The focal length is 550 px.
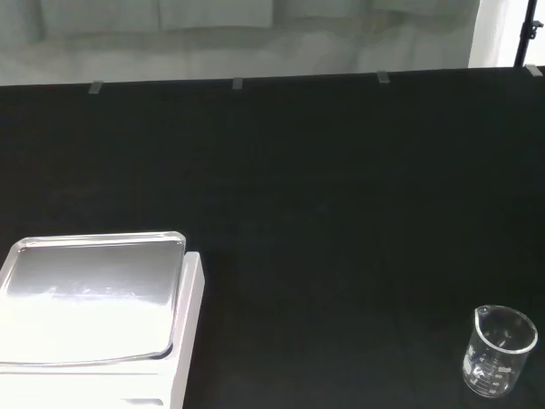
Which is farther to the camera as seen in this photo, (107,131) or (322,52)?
(322,52)

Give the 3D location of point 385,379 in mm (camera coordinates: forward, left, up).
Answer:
(551, -112, -174)

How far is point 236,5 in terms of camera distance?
1.179 metres

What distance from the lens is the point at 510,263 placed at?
2.190 ft

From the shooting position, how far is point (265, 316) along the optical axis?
0.614 m

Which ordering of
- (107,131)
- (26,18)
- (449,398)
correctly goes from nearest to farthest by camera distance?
(449,398)
(107,131)
(26,18)

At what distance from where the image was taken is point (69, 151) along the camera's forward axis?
87.2 cm

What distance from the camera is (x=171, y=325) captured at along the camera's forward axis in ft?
1.751

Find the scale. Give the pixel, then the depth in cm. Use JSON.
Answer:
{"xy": [88, 307], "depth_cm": 55.4}

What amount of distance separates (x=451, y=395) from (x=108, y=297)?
351 mm

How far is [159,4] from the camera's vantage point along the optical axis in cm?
116.1

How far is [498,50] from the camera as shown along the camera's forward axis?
1366 millimetres

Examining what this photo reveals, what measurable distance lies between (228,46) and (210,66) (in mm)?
62

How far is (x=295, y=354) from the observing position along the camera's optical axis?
57.6 cm

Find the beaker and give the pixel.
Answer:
(500, 352)

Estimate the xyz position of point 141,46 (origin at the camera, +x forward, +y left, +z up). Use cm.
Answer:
(121.8, 28.4, 34.4)

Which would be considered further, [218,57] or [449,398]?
[218,57]

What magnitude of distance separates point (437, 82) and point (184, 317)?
2.271 feet

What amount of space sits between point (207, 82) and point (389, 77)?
0.340 meters
